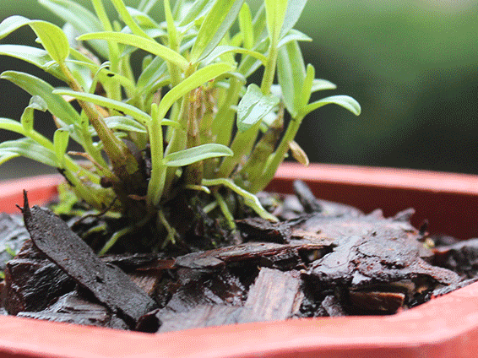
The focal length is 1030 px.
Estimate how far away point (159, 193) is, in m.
0.25
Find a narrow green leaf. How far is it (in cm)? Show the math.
Position in the image: (141, 45)
Edge pixels: (82, 35), (188, 63)
Apparent size = √((188 − 82)² + (63 − 35)²) = 110 px
True size ≈ 2.5 cm
Depth = focal length × true size / apparent size = 1030 × 2.5 / 110 = 23.4 cm
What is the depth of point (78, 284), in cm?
23.0
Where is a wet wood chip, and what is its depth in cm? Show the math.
Position in the image: (85, 264)
Edge pixels: (23, 210), (144, 313)
Apparent size = √((144 − 23)² + (313 − 210)²) = 159 px
True size ≈ 3.6 cm
Depth = focal length × true size / apparent size = 1030 × 3.6 / 159 = 23.3 cm
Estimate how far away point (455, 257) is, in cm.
27.5
